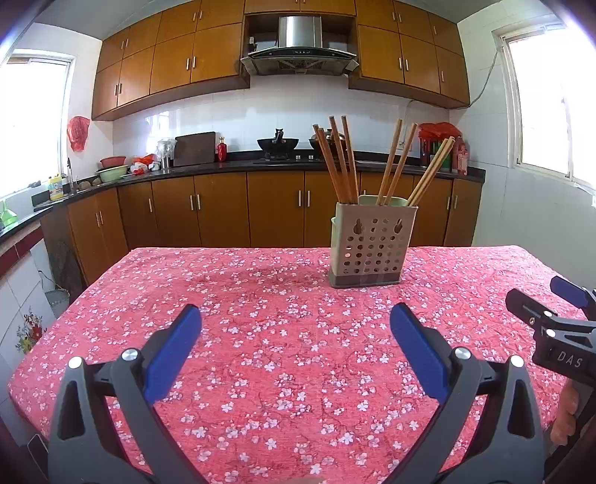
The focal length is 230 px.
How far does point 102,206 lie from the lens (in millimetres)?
1248

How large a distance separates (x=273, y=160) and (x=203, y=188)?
54.2 cm

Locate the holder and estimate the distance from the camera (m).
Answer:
(370, 248), 0.346 m

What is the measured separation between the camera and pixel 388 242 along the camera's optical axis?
0.342m

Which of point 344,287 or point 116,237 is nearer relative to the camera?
point 344,287

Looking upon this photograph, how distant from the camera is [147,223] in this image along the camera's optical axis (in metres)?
1.522

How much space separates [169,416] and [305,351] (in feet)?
0.551

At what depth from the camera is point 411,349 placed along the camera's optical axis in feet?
0.276

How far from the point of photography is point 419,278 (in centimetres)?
38.7

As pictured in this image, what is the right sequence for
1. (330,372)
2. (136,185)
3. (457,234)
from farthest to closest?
(457,234)
(136,185)
(330,372)

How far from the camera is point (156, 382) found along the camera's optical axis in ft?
0.195

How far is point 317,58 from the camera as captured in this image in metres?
1.267

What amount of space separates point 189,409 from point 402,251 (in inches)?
14.48

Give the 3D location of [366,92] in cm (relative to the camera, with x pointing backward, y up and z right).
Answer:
(-168.3, 136.2, 63.2)

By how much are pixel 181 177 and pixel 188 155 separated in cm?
54.7

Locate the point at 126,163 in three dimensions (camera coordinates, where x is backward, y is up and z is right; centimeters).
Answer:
(-177.9, 82.5, -175.5)

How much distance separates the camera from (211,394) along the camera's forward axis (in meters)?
0.178

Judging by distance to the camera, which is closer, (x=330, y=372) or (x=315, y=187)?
(x=330, y=372)
